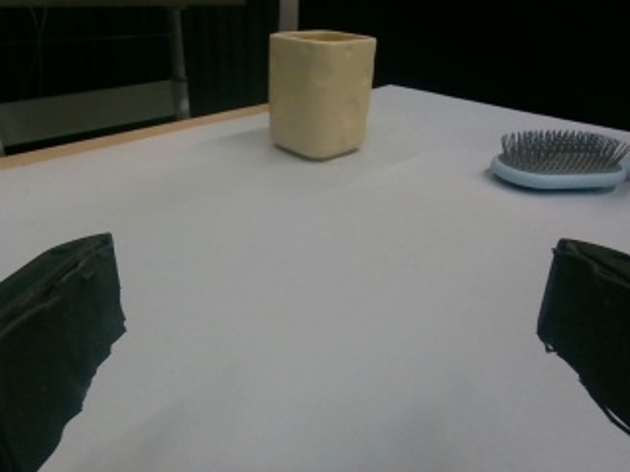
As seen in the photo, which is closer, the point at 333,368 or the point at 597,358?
the point at 597,358

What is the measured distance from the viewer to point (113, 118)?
5.366ft

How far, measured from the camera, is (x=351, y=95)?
0.41 metres

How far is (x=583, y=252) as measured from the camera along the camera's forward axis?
85 millimetres

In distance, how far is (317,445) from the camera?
165 mm

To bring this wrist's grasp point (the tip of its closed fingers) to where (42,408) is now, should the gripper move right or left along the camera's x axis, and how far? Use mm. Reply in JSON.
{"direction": "left", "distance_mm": 45}

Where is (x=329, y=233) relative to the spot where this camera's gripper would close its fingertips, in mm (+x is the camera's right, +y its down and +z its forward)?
(7, -9, 195)

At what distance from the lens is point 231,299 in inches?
9.33

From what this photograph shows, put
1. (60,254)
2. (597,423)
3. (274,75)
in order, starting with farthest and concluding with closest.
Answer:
(274,75) > (597,423) > (60,254)

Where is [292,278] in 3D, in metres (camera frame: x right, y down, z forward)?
(-0.014, 0.026, 0.258)

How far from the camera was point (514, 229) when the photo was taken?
1.085 feet

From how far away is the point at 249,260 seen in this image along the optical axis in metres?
0.27

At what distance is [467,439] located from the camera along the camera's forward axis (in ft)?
0.57

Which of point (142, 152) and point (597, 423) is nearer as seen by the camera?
point (597, 423)

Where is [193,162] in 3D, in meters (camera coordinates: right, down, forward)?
(-0.118, -0.072, 0.407)

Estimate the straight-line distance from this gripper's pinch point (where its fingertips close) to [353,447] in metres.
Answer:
0.09

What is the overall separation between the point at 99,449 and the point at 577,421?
0.19 m

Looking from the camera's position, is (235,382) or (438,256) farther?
(438,256)

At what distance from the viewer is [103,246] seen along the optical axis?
0.08 metres

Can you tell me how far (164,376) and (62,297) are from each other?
0.13 meters

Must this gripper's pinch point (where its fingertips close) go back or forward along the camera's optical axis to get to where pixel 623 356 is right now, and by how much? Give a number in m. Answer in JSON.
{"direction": "back", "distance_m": 0.038}

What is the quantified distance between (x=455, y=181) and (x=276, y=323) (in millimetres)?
253

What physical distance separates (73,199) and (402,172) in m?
0.29

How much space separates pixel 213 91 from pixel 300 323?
70.79 inches

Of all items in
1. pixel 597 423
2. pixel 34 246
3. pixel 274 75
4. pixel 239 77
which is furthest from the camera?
pixel 239 77

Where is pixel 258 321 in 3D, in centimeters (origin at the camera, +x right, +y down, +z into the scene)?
(-3.0, 4.5, 22.3)
